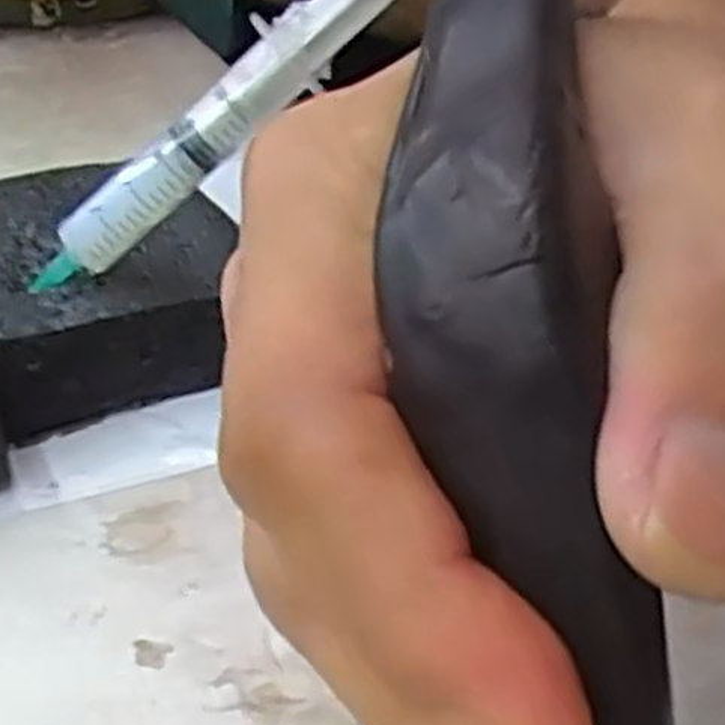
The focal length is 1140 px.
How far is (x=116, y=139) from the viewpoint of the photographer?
47.5 cm

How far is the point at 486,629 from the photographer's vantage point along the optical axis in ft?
0.382

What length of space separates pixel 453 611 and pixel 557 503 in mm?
16

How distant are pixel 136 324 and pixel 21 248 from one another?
5.1 centimetres

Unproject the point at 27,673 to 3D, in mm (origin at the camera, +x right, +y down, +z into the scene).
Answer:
(-74, 69, 251)

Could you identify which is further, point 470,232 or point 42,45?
point 42,45

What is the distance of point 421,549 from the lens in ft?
0.390

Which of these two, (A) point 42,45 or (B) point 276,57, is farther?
(A) point 42,45

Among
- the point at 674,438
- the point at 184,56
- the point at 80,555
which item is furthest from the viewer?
the point at 184,56

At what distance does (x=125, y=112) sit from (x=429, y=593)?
416mm

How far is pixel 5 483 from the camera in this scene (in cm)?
29.6

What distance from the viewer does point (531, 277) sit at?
0.384 feet

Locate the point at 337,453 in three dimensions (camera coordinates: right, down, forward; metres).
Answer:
(-0.003, 0.010, 0.122)

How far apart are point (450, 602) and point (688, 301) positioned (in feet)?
0.130

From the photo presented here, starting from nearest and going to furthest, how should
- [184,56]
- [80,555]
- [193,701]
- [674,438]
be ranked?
1. [674,438]
2. [193,701]
3. [80,555]
4. [184,56]

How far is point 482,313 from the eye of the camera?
0.119 meters

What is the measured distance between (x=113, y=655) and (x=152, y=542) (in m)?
0.035

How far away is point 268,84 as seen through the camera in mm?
298

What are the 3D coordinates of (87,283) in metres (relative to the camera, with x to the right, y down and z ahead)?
(-0.077, -0.022, 0.319)

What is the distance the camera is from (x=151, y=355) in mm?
318

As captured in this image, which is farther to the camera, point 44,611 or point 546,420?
point 44,611

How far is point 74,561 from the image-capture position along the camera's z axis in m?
0.277

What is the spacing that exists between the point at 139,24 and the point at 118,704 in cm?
42.4
